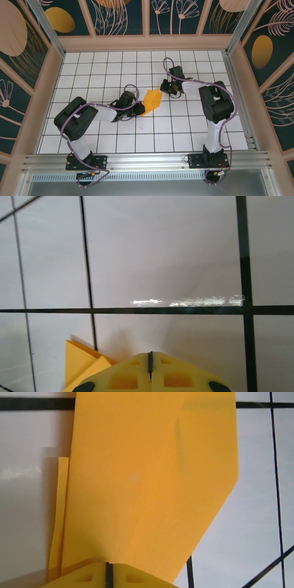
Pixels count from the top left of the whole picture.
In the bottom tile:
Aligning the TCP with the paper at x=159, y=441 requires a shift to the right.
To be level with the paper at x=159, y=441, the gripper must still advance 3.8 cm.
